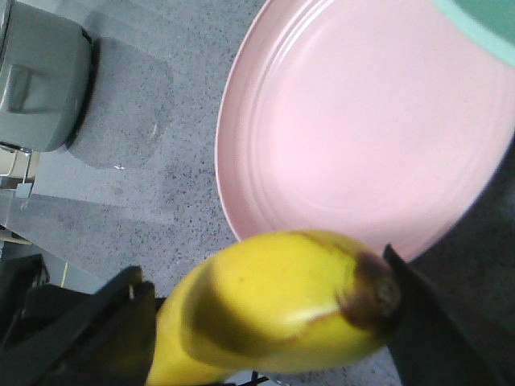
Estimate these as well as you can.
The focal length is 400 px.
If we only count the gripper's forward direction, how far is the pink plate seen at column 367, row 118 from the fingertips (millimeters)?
119 millimeters
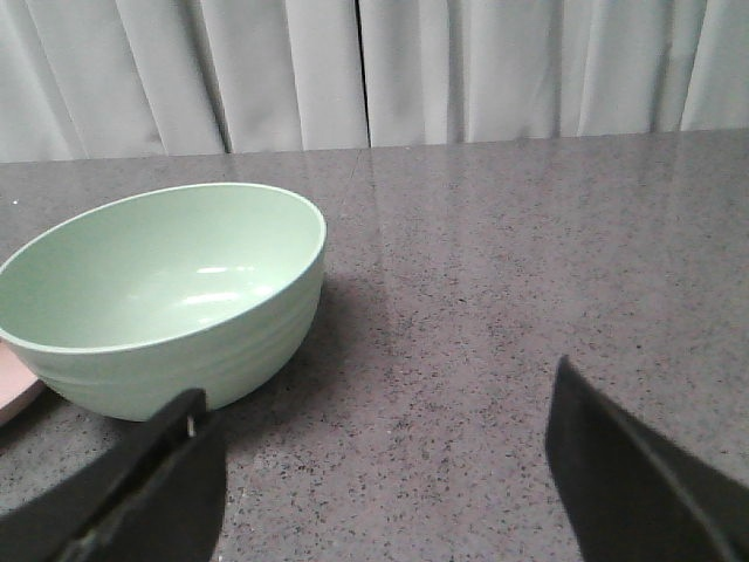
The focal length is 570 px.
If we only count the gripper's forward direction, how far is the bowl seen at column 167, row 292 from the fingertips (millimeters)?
309 millimeters
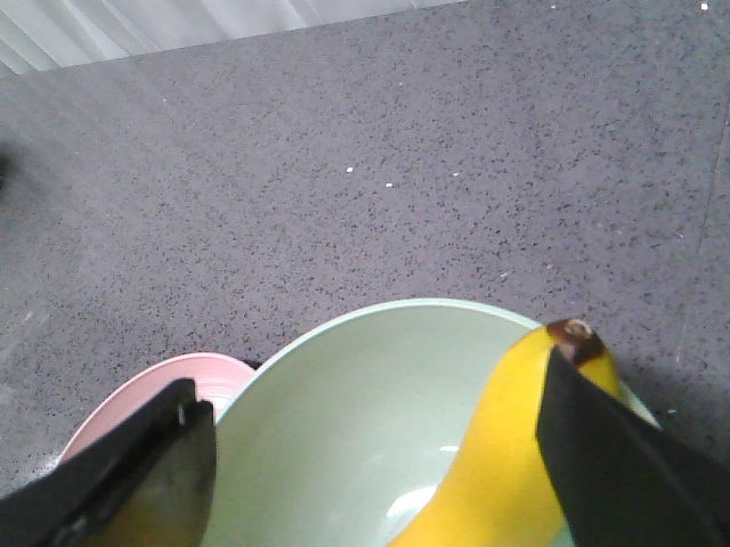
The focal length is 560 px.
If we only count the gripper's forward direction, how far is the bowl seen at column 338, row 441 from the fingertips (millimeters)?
131 millimeters
